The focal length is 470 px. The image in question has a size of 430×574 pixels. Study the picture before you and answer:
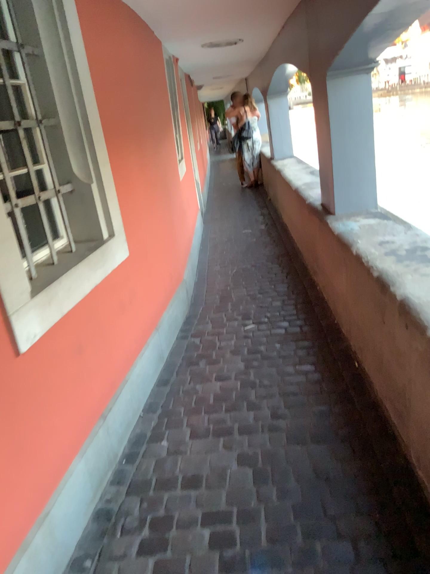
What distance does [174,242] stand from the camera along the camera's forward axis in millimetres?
3549

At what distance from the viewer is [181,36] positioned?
3773 millimetres

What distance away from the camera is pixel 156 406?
2395mm

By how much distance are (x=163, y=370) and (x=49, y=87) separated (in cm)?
155

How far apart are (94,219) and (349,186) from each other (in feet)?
5.67

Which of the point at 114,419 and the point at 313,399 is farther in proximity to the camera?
the point at 313,399

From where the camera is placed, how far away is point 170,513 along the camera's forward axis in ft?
5.66

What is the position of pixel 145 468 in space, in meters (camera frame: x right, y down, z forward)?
(-0.28, 0.78, 1.97)

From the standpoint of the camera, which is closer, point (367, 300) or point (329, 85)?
point (367, 300)

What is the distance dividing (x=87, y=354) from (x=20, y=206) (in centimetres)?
63

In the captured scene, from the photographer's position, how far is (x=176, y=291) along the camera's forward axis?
3.45 m

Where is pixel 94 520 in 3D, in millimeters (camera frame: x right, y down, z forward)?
(-443, 884, 1751)

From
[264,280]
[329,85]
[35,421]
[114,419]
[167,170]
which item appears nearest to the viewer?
[35,421]

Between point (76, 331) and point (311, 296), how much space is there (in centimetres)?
200

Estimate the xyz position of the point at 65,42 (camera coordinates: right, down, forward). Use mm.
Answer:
(-616, -983, 1959)

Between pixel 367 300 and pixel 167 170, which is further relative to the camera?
pixel 167 170

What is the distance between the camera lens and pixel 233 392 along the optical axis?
7.88ft

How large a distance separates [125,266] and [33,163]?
690 millimetres

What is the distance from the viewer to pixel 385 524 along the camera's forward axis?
5.09 feet

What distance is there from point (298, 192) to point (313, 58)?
6.15 feet

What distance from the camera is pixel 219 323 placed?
127 inches

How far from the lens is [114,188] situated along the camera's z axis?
7.45 ft

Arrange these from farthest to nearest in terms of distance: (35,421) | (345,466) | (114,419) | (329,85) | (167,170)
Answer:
(167,170), (329,85), (114,419), (345,466), (35,421)
